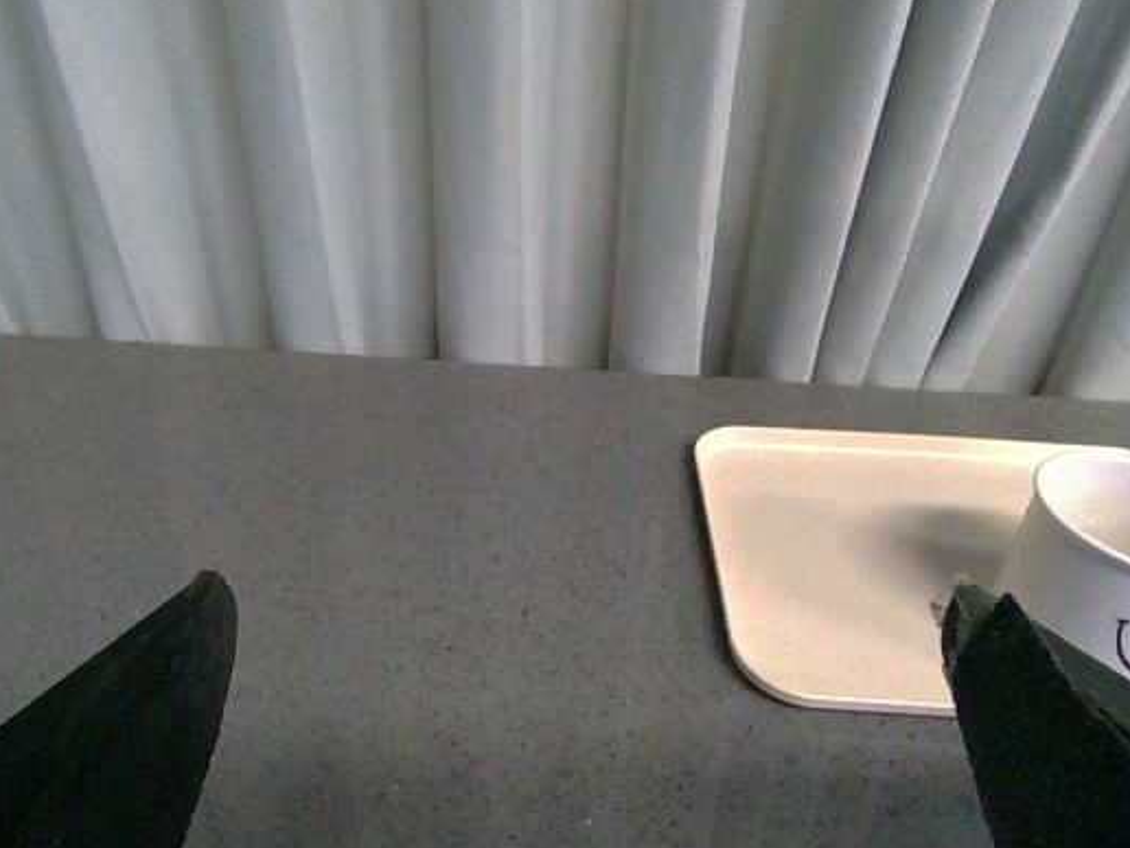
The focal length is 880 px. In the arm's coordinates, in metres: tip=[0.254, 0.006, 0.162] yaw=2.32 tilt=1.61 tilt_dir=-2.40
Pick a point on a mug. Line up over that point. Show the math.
Mug: at (1104, 564)
Where the gripper would land: below the picture
Error right in the picture ≈ 0.238 m
Error up in the picture ≈ 0.199 m
Picture right, in the arm's axes = (cos(yaw), sin(yaw)) = (cos(2.32), sin(2.32)) = (-0.681, 0.732)
Picture up, in the arm's axes = (-sin(yaw), cos(yaw)) = (-0.732, -0.681)
Move = error right × picture right + error up × picture up = 0.238 × (-0.681, 0.732) + 0.199 × (-0.732, -0.681) = (-0.308, 0.039) m
Target = tip + move = (0.254, 0.006) + (-0.308, 0.039) = (-0.054, 0.045) m
Distance to move = √((-0.308)² + 0.039²) = 0.310 m
Lined up before the move (within 0.02 m)? 0.310 ≥ 0.02, so no
